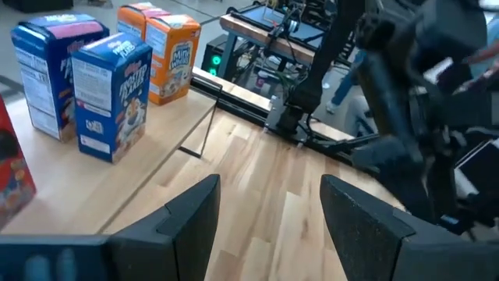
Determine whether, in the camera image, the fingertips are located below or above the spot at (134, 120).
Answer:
Below
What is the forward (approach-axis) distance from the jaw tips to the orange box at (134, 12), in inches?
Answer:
10.9 inches
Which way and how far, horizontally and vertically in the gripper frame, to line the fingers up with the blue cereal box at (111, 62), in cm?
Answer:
Left: 13.4 centimeters, up: 4.6 centimeters
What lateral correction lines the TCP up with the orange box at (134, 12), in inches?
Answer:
Left: 6.6 inches
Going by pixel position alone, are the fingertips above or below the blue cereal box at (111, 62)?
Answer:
Below
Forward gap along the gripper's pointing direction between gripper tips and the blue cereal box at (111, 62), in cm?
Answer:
13.5 centimeters
